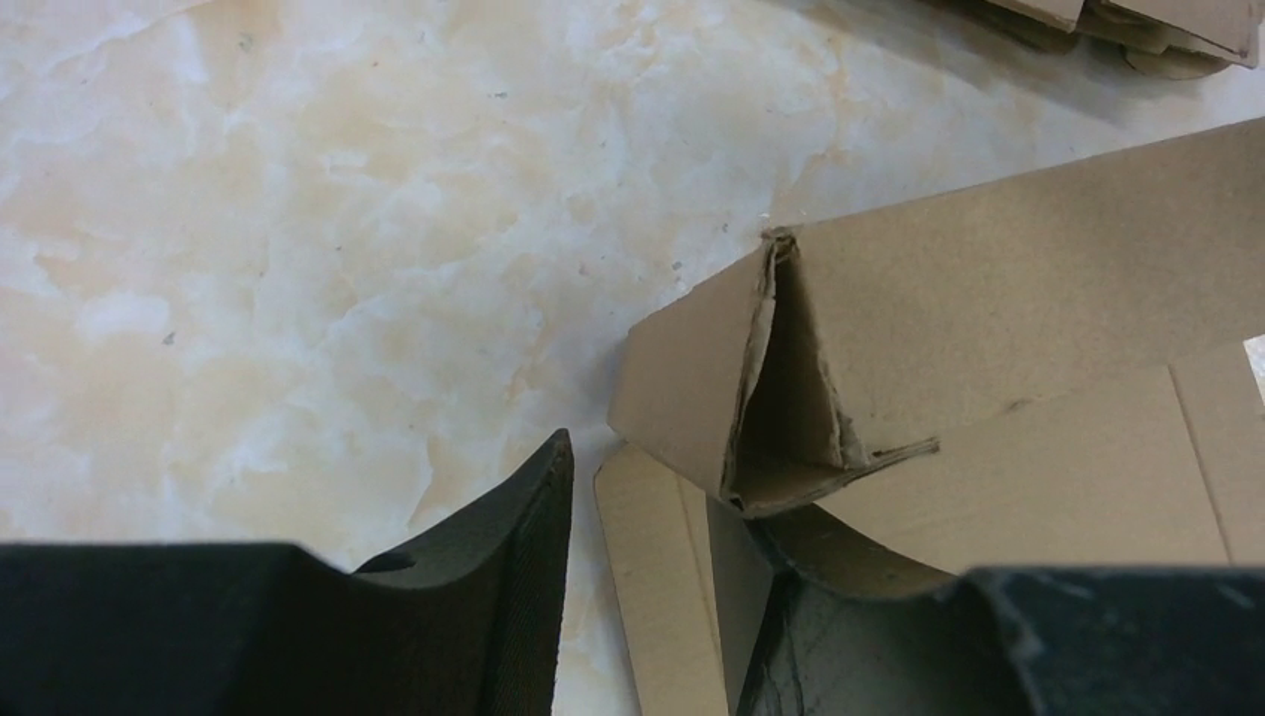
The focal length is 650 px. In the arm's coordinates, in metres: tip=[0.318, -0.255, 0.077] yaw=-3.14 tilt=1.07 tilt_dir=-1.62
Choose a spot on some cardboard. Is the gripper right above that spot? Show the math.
Cardboard: at (915, 316)
Going straight down, the gripper lands at: (638, 444)
Offset right in the picture ~ 0.027 m
Offset up in the picture ~ 0.011 m
Picture right, in the arm's axes = (cos(yaw), sin(yaw)) = (cos(-3.14), sin(-3.14)) = (-1.000, -0.002)
Picture up, in the arm's axes = (-sin(yaw), cos(yaw)) = (0.002, -1.000)
Move = offset right * picture right + offset up * picture up = 0.027 * (-1.000, -0.002) + 0.011 * (0.002, -1.000) = (-0.027, -0.011) m
New position = tip + move = (0.318, -0.255) + (-0.027, -0.011) = (0.291, -0.266) m
Length of the move = sqrt((-0.027)**2 + (-0.011)**2) = 0.029 m
Lined up (within 0.02 m)? 0.029 >= 0.02, so no
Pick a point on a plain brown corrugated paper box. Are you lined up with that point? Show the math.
Plain brown corrugated paper box: at (1118, 234)
Going straight down, the gripper lands at: (638, 444)
Offset right in the picture ~ 0.058 m
Offset up in the picture ~ 0.023 m
Picture right, in the arm's axes = (cos(yaw), sin(yaw)) = (cos(-3.14), sin(-3.14)) = (-1.000, -0.002)
Picture up, in the arm's axes = (-sin(yaw), cos(yaw)) = (0.002, -1.000)
Move = offset right * picture right + offset up * picture up = 0.058 * (-1.000, -0.002) + 0.023 * (0.002, -1.000) = (-0.058, -0.023) m
New position = tip + move = (0.318, -0.255) + (-0.058, -0.023) = (0.260, -0.278) m
Length of the move = sqrt((-0.058)**2 + (-0.023)**2) = 0.062 m
Lined up (within 0.02 m)? 0.062 >= 0.02, so no
